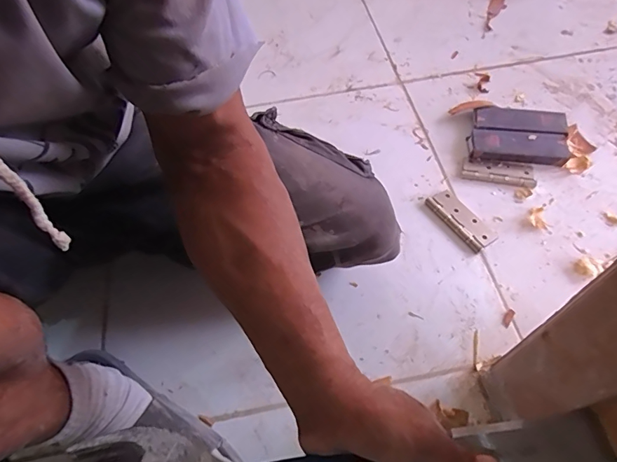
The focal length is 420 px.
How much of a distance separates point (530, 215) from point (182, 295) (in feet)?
1.613

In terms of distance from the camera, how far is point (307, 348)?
28.7cm

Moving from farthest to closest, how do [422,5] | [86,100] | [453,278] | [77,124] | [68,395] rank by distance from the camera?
[422,5], [453,278], [68,395], [77,124], [86,100]

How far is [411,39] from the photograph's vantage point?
836 millimetres

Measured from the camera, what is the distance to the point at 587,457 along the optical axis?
29.4 cm

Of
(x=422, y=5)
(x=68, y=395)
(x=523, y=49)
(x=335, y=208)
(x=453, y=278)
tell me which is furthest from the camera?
(x=422, y=5)

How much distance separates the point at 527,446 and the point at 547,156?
1.586ft

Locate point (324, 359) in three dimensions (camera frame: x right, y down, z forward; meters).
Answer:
(0.011, 0.086, 0.283)

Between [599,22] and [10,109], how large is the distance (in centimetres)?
104.0

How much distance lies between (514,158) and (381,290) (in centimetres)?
30.9

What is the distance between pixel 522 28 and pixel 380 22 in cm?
27.8

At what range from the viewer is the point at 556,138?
2.121 ft

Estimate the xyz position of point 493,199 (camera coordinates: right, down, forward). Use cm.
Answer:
(27.1, -4.6, 61.9)

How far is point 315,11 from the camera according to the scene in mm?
915

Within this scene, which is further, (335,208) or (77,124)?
(335,208)

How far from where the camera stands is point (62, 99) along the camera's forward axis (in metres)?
0.244

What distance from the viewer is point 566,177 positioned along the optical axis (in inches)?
24.72

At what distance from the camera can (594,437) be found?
304 mm

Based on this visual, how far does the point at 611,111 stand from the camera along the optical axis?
0.706 m

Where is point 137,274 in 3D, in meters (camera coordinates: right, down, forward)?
(-0.233, 0.059, 0.574)

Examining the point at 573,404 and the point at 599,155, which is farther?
the point at 599,155

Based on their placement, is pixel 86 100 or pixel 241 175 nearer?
pixel 86 100

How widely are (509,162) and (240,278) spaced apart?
50.9cm
